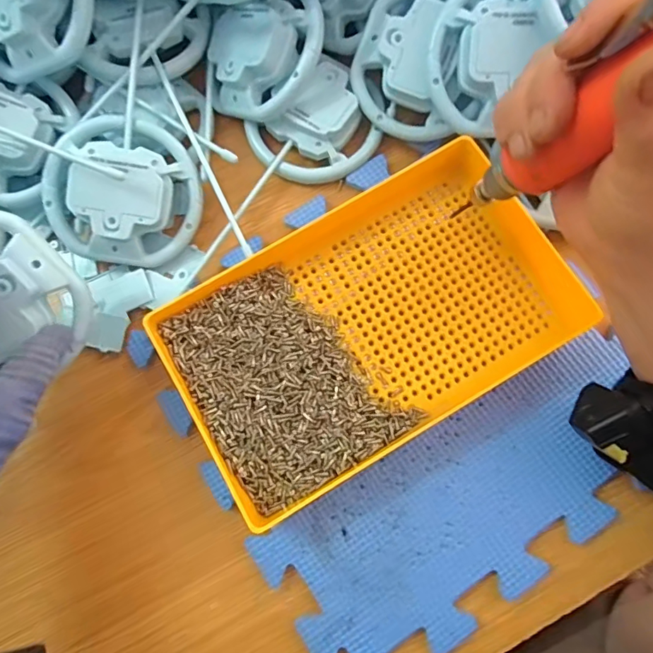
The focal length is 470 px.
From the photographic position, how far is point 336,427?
0.932 ft

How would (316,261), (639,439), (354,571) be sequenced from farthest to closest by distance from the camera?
1. (316,261)
2. (354,571)
3. (639,439)

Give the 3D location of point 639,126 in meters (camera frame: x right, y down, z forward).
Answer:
(0.102, -0.065, 0.154)

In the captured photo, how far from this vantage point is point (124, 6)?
325mm

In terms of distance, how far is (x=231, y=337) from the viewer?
302 millimetres

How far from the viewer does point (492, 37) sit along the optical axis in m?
0.289

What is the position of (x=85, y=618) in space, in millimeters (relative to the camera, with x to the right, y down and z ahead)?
(-154, 186, 303)

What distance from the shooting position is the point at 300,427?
28.4 cm

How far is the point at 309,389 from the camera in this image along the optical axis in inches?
11.29

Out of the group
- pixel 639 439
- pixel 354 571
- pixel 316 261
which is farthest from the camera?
pixel 316 261

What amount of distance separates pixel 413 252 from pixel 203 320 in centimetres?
14.8

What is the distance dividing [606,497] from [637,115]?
0.248m

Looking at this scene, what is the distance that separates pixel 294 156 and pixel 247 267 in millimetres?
102

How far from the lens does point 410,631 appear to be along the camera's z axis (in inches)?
11.22

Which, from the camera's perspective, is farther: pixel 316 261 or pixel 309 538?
pixel 316 261

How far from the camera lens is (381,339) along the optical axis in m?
0.313

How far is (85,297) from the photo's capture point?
27.9cm

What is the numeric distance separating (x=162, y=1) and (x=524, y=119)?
0.911ft

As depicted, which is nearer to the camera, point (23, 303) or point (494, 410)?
point (23, 303)

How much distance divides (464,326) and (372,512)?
0.440 ft

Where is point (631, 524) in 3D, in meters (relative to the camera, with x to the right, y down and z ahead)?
(0.192, 0.125, 0.299)

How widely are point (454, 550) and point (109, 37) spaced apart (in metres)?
0.419
